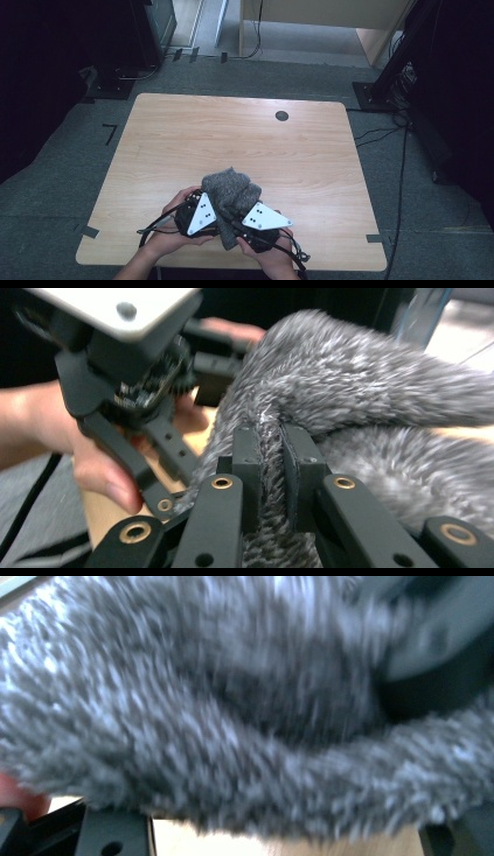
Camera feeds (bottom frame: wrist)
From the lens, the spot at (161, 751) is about 6.7 centimeters away.
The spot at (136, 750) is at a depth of 6.6 centimeters.
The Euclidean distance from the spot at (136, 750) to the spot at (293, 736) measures 4.5 centimeters.
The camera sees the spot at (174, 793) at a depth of 6.9 centimeters.
